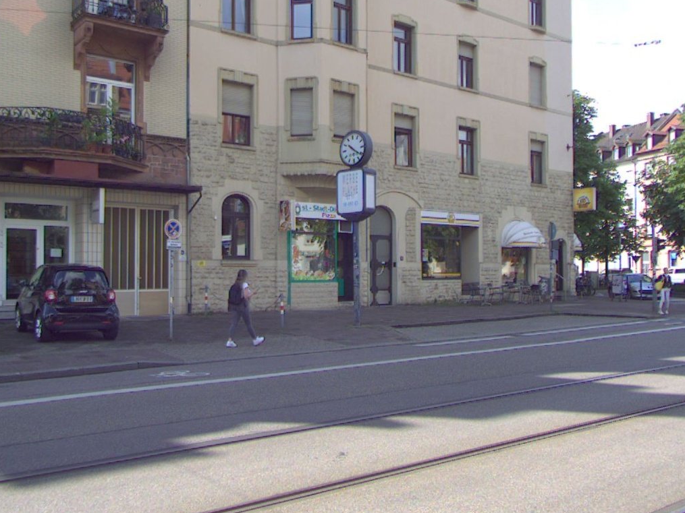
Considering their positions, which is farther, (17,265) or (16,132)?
(17,265)

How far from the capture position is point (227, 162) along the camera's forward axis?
20.5 m

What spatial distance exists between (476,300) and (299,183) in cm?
915

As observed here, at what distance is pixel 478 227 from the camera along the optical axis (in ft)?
95.5

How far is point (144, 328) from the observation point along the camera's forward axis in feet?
48.1

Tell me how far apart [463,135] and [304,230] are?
27.0 feet

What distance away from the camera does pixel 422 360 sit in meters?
11.4

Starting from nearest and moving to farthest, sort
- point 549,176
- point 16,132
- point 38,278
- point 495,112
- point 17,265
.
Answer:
point 38,278
point 16,132
point 17,265
point 495,112
point 549,176

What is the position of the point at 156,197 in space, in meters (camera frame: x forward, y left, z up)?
(18.89, 5.44, 1.67)

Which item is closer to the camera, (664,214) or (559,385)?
(559,385)

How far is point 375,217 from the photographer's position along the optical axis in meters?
25.4

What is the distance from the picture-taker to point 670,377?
382 inches

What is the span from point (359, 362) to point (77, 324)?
598 cm

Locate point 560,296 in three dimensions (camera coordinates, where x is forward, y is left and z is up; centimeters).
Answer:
(3056, -935, -167)

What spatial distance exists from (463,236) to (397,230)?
474cm

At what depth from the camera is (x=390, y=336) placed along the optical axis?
1615 cm

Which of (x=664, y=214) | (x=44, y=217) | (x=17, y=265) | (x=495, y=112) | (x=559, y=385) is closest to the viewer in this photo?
(x=559, y=385)

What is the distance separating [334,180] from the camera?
1854 centimetres

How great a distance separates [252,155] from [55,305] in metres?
9.75

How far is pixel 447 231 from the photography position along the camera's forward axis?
29675mm

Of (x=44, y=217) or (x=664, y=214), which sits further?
(x=664, y=214)

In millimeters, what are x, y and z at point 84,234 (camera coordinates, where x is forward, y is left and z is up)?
(17384, 7026, 572)

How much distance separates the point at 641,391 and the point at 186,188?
14.1 m
